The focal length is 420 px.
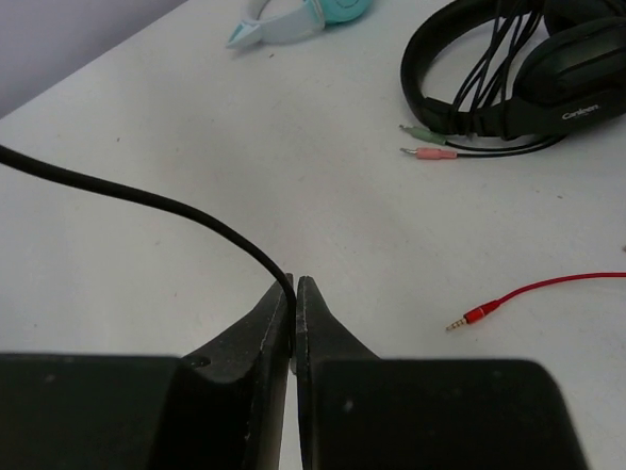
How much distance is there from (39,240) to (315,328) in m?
0.475

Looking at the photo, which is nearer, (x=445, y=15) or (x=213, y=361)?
(x=213, y=361)

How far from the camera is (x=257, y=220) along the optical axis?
0.375m

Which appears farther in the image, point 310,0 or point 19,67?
point 19,67

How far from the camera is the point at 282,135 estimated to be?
0.428 m

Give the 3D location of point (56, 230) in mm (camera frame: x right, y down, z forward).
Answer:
(-284, -5, 459)

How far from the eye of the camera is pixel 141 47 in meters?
0.647

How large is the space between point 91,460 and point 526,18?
455 mm

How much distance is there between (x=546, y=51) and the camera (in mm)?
282

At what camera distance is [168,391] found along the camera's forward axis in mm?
32

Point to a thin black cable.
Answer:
(132, 196)

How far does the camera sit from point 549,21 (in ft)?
1.107

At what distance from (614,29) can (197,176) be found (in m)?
0.364

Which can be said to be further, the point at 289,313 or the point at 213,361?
the point at 289,313

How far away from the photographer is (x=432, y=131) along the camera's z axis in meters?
0.359

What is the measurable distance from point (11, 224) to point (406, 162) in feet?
1.517

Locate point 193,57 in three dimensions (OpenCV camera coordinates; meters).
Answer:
(-0.166, -0.246, 0.577)

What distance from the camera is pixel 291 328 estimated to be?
100 millimetres
